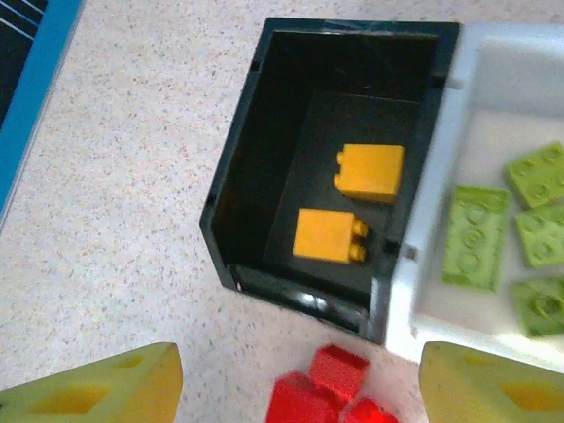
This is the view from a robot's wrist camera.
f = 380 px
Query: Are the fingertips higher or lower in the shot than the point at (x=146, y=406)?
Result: Higher
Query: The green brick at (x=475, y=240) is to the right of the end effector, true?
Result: Yes
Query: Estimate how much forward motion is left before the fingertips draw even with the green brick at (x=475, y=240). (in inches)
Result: 5.4 in
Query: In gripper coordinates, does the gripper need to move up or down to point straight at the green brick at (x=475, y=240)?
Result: Down
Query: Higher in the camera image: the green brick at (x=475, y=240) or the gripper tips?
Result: The green brick at (x=475, y=240)
